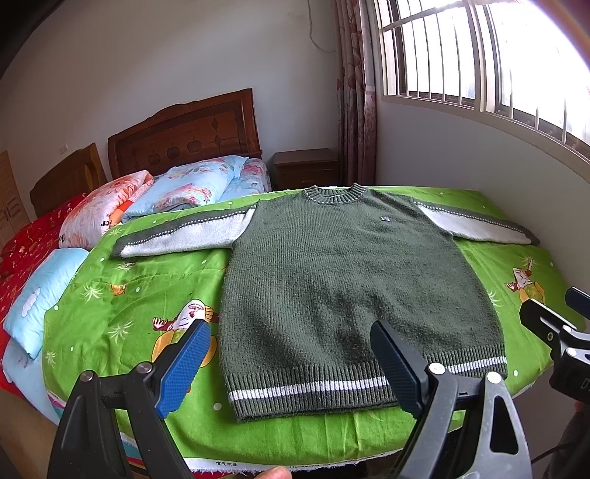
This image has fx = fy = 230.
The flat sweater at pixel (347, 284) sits 31 cm from the camera.
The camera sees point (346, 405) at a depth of 19 cm.
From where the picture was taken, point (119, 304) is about 34 cm away.
